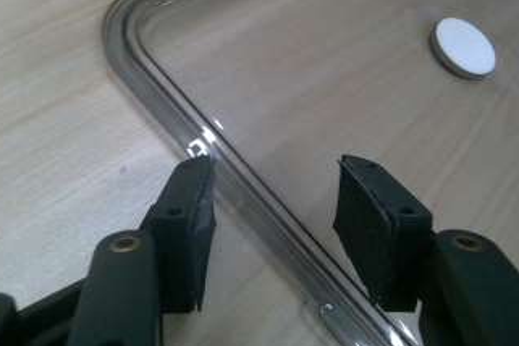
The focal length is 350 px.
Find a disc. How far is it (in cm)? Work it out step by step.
Pixel: (463, 46)
Edge pixels: (437, 23), (487, 73)
Span in pixels = √((487 - 437)² + (73 - 23)²) = 71 px
Real span ≈ 3.5 cm
Depth = focal length × real span / span in pixels = 350 × 3.5 / 71 = 17.3 cm
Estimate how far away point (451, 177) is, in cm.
14.7
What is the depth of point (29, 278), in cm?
9.0
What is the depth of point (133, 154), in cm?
11.1
